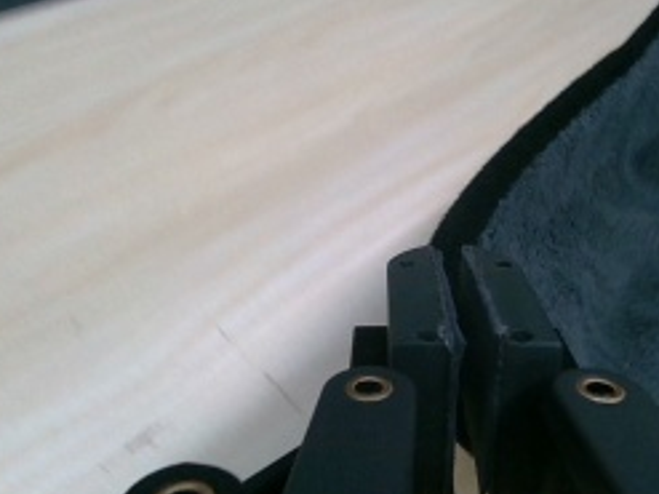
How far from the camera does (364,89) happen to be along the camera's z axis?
323mm

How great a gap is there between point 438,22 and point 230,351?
26.5 cm

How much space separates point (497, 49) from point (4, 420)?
32.1cm

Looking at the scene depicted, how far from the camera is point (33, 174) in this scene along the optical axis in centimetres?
27.1

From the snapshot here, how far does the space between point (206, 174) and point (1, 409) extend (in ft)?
0.410

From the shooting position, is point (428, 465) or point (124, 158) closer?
point (428, 465)

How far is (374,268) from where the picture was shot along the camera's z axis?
244 mm

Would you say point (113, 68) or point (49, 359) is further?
point (113, 68)

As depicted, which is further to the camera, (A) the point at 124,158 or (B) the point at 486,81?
(B) the point at 486,81

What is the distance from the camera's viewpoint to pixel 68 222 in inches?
9.99

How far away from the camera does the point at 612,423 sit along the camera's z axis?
0.062 m

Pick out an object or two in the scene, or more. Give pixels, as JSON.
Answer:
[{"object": "black hem", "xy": [457, 222]}]

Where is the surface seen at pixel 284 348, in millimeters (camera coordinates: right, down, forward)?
(-16, 38, 219)

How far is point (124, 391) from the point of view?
8.13 inches

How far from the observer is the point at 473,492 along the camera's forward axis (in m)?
0.186

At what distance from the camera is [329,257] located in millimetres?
246

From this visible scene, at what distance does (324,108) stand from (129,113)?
0.097 m

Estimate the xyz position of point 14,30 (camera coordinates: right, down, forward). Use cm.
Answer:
(-17.3, -12.0, 34.2)
